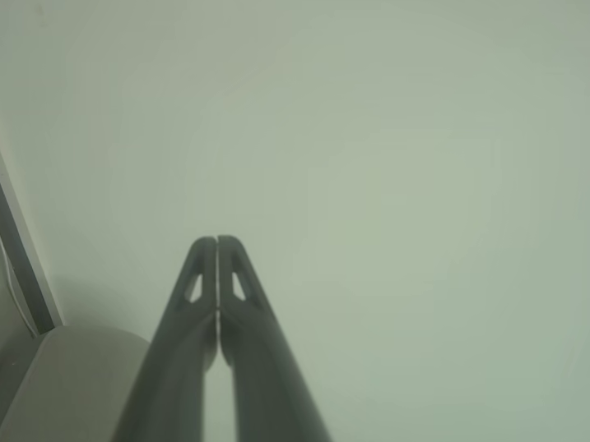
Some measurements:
The image puts the point at [90, 407] at a depth of twenty-four inches.
The depth of the point at [53, 362] is twenty-seven inches.
From the viewpoint of this photo, the point at [446, 160] is thirty-one inches away.
With the point at [249, 52] set to zero depth, the point at [480, 176] sits at six inches.
